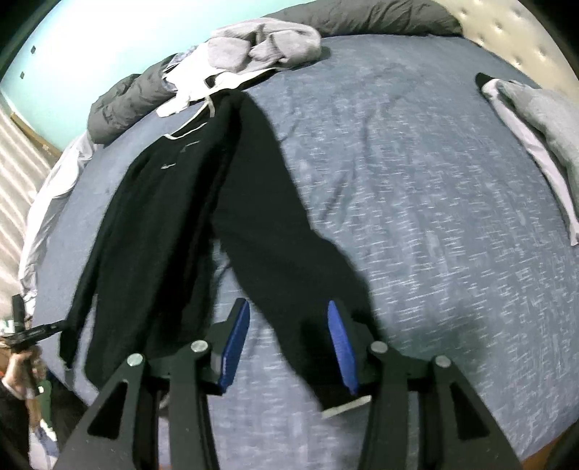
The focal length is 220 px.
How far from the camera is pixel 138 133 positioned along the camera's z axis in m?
0.65

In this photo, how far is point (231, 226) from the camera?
27.1 centimetres

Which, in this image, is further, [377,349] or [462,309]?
[462,309]

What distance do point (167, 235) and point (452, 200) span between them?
0.36m

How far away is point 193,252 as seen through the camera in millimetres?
259

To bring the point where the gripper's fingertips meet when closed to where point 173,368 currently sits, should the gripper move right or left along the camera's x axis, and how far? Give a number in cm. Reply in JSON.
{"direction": "left", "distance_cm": 4.1}

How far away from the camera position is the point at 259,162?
1.015 ft

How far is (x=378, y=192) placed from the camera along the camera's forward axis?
0.25 metres

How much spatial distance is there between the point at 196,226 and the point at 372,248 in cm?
21.7

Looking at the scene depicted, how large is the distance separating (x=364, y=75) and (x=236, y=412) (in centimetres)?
63.3

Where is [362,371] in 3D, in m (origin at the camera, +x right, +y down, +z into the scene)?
(0.026, 0.045, 0.067)

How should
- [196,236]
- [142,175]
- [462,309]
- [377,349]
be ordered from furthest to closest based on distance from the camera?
[142,175] → [196,236] → [462,309] → [377,349]

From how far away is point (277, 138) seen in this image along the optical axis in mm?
341

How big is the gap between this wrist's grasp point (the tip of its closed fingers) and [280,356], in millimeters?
91

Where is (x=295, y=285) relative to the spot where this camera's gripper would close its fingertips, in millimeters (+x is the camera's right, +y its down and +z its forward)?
(5, 2, 87)

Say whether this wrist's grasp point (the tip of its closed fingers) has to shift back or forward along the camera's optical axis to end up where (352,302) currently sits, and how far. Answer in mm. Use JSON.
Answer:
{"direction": "forward", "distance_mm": 64}

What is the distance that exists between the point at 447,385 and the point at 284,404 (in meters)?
0.17

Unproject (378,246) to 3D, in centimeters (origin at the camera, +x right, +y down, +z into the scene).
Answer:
(9.4, 0.0, 22.0)

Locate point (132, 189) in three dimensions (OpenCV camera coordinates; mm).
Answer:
(-350, -127, 397)

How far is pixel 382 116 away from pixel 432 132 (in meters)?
0.09

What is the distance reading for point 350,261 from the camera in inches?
8.50

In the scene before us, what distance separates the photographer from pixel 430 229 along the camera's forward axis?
0.20 m

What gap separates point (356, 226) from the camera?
9.51 inches

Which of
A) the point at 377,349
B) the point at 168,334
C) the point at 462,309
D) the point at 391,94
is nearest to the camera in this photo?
the point at 377,349

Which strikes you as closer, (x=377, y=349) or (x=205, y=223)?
(x=377, y=349)

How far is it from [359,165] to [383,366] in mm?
264

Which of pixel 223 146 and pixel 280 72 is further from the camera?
pixel 280 72
